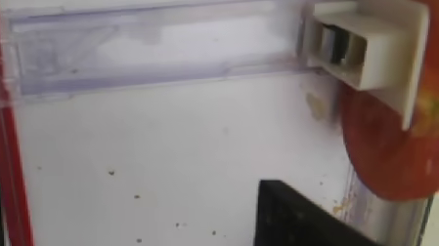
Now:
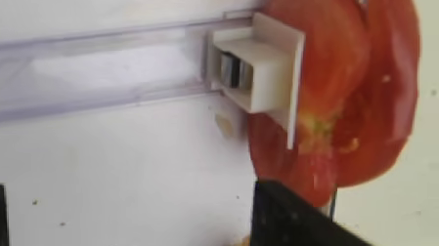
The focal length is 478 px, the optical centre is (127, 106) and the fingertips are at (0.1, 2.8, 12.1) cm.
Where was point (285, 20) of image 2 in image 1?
out of view
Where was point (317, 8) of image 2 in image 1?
out of view
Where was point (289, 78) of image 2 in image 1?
[410, 52]
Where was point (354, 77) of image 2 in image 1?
out of view
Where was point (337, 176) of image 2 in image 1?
out of view
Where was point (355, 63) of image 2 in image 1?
out of view
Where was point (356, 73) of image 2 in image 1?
out of view
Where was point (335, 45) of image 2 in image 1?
out of view
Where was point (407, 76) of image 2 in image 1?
out of view
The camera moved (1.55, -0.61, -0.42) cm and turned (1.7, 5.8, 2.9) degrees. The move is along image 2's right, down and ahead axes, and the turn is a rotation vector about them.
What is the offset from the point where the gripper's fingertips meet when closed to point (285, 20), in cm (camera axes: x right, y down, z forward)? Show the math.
In image 1: out of view, so can't triangulate
Depth by eye: about 17.5 cm
Right of the camera = (x - centre x) * depth / focal length = (285 - 127) * 17.5 / 478 = 5.8 cm
Down from the camera = (y - centre y) * depth / focal length = (20 - 106) * 17.5 / 478 = -3.1 cm
From the fingertips = (right, down, depth) - fingertips = (5.8, -3.1, 17.5) - (0.1, 2.8, 12.1) = (5.7, -5.9, 5.4) cm
Would closing now pinch that exact spot? no
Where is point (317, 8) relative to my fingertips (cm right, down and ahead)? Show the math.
In image 1: out of view, so can't triangulate
Depth by eye: about 16.0 cm
Right of the camera = (x - centre x) * depth / focal length = (317 - 127) * 16.0 / 478 = 6.4 cm
Down from the camera = (y - centre y) * depth / focal length = (8 - 106) * 16.0 / 478 = -3.3 cm
From the fingertips = (right, down, depth) - fingertips = (6.4, -3.3, 16.0) - (0.1, 2.8, 12.1) = (6.3, -6.1, 3.9) cm
Would closing now pinch that exact spot? no
